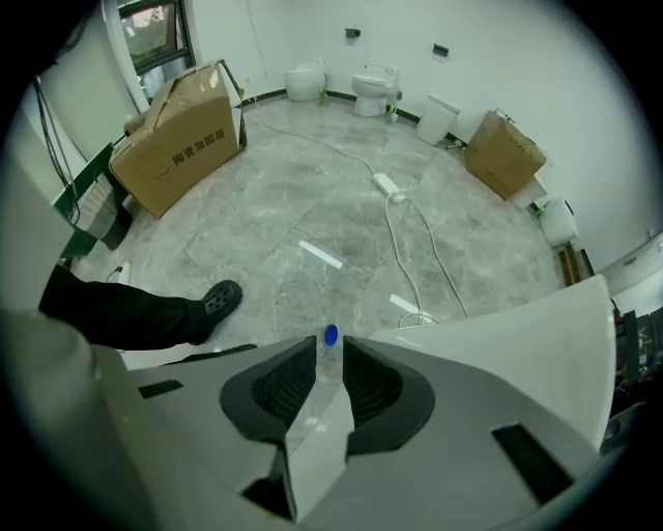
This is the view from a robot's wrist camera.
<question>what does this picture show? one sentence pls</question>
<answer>A wide-angle view from a gripper in a tiled room with toilets and other white bathroom fixtures along the walls.</answer>
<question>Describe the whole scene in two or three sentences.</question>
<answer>A gripper with black pads holds a clear item with a blue cap in a room with grey marble-look floor tiles and white walls. Toilets and other white fixtures stand along the walls, with cardboard boxes on the left and right and a white power strip and cable on the floor. Someone's leg in black trousers and a dark clog-style shoe comes in from the left.</answer>
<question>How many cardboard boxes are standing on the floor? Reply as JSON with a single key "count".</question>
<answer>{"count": 2}</answer>
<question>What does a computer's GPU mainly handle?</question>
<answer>Graphics and parallel computation</answer>
<question>Check if the bottle at pixel 329,358 is closer to camera than point 470,191.</question>
<answer>yes</answer>
